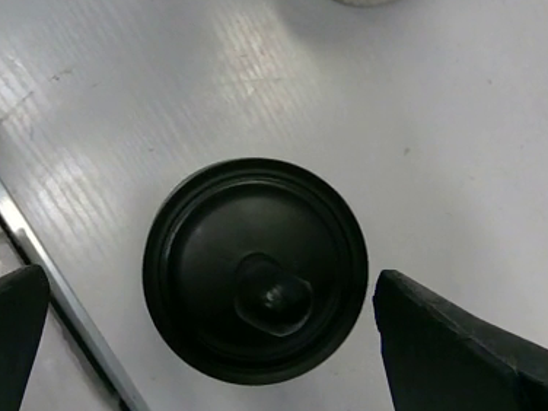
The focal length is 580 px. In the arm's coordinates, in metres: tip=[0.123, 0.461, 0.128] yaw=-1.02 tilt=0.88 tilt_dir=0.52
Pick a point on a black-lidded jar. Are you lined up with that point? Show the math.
Black-lidded jar: at (255, 267)
Where the gripper would land, going straight down: (208, 282)
Offset right in the image: about 0.012 m
Offset up in the image: about 0.006 m
Image right, in the arm's axes = (cos(yaw), sin(yaw)) = (cos(-1.02), sin(-1.02)) = (0.523, -0.852)
Image up, in the arm's axes = (-sin(yaw), cos(yaw)) = (0.852, 0.523)
Move = offset right * image right + offset up * image up = 0.012 * (0.523, -0.852) + 0.006 * (0.852, 0.523) = (0.011, -0.007) m
New position = tip + move = (0.123, 0.461) + (0.011, -0.007) = (0.134, 0.454) m
Length of the move = sqrt(0.011^2 + (-0.007)^2) = 0.013 m
Lined up (within 0.02 m)? 0.013 < 0.02, so yes
